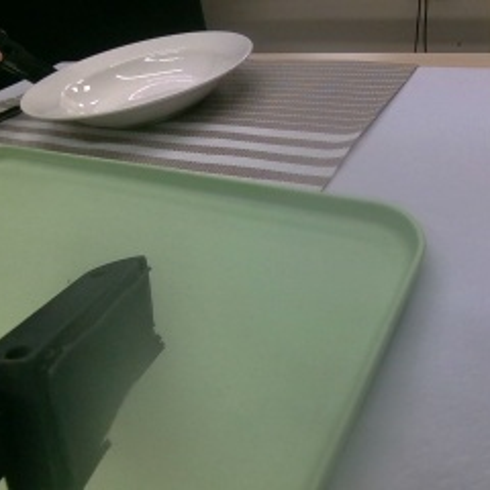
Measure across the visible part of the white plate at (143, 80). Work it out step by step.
True size: about 18.8 cm
Edge pixels: (24, 112), (246, 56)
Size in the image = sqrt((246 - 24)^2 + (112 - 56)^2) = 229 px
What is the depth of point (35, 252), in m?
0.250
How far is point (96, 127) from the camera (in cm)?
39.1
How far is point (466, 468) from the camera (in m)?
0.139
